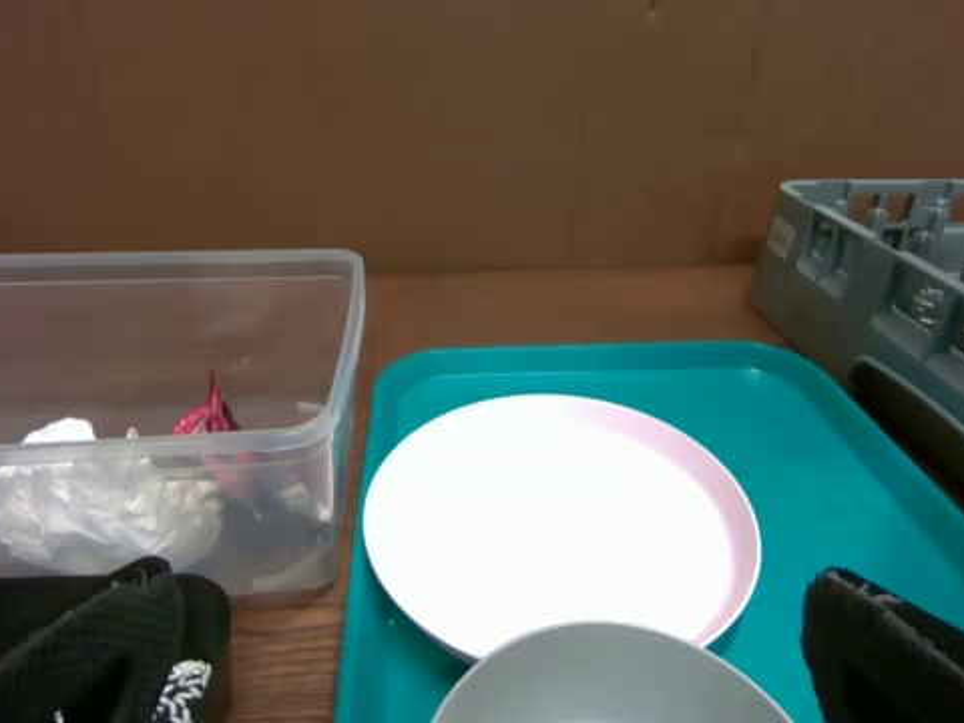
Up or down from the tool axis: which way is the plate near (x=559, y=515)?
Down
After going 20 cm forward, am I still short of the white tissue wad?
No
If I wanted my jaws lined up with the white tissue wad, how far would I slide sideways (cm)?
Left: 15.4 cm
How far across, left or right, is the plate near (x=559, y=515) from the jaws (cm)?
Right: 3.3 cm
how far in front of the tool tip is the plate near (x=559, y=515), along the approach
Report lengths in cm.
Approximately 19.3 cm
